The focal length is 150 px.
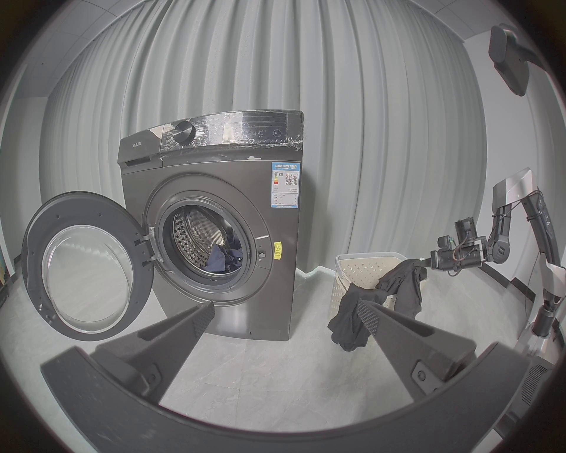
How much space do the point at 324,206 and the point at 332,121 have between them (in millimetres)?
542

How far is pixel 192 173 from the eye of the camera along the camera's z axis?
0.359 metres

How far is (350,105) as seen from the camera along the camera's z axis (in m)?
0.738

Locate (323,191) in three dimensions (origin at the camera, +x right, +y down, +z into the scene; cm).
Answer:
(25.7, -21.8, 92.7)

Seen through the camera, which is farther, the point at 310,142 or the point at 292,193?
the point at 310,142

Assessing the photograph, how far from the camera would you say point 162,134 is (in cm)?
31.5

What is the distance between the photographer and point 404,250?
105.2cm

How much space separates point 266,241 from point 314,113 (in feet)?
2.639

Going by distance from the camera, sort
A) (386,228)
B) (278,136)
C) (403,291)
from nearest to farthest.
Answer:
(278,136)
(403,291)
(386,228)

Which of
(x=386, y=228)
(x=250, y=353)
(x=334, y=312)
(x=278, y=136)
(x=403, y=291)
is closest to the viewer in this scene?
(x=278, y=136)

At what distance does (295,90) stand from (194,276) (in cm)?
108.8

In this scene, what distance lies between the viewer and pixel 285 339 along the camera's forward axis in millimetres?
580

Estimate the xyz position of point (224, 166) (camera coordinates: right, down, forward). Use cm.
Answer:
(-14.4, -14.7, 35.0)

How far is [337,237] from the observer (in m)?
1.031

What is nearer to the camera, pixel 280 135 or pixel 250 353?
pixel 280 135

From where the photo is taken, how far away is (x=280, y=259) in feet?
1.434

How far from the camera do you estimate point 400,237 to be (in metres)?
1.049

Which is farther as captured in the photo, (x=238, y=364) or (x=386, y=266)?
(x=386, y=266)

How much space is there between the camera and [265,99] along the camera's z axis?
74.8cm

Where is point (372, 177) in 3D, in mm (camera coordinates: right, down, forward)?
(588, -322, 891)

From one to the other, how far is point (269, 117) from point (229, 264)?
0.523 meters

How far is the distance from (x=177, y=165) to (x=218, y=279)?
0.415 m

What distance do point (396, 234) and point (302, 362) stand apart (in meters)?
1.112
